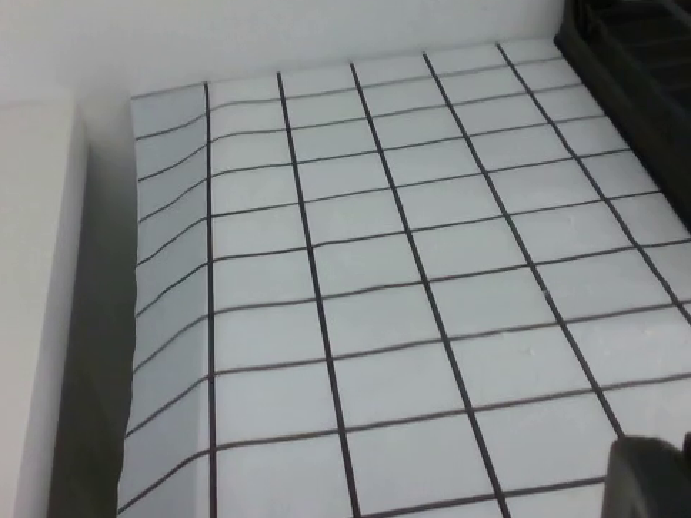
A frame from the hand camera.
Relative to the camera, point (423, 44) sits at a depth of 514 mm.
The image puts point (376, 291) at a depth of 353 mm.
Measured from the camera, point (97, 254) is 546 mm away.
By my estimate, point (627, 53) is 427 mm from the camera.
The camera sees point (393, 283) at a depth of 357 mm.
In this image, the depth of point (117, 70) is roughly 488 mm.
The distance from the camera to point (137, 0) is 467 mm.
